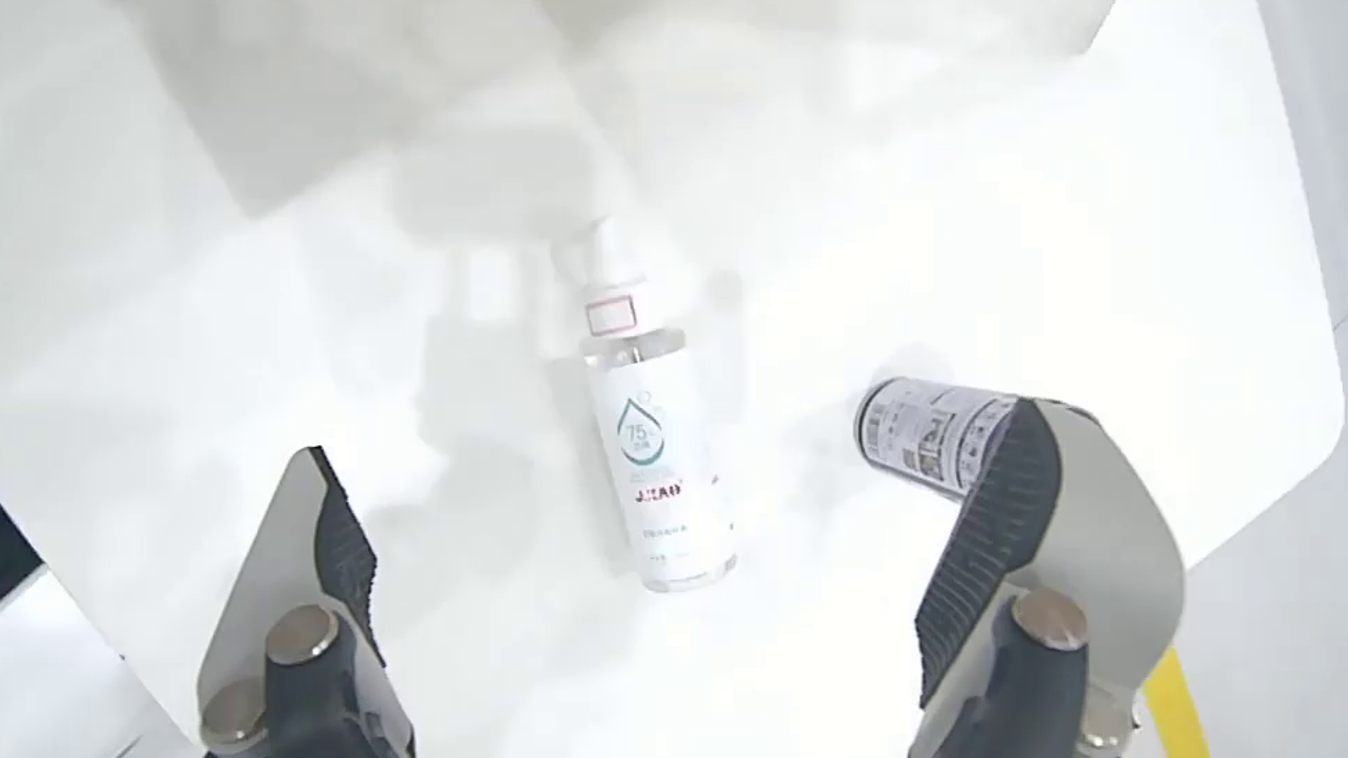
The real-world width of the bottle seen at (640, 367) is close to 3.6 centimeters.
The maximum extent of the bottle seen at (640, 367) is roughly 14.1 centimeters.
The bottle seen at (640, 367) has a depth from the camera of 22.3 centimeters.
